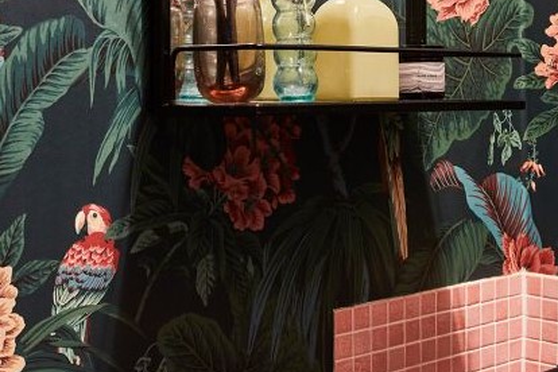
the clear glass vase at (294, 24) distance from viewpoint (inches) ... 69.6
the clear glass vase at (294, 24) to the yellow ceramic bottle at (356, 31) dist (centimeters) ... 7.3
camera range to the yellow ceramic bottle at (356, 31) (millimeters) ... 1793
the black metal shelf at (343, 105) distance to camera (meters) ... 1.721
